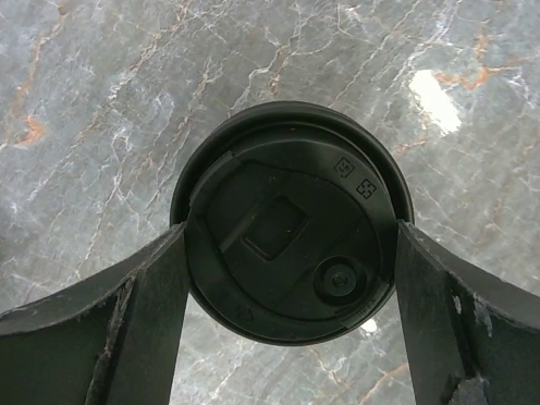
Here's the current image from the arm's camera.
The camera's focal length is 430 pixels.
Estimate how far from the lens the round black lid is. Report lengths in m. Roughly is fine. 0.14 metres
gripper aperture needed for the round black lid? Report lengths in m. Roughly is fine. 0.08 metres
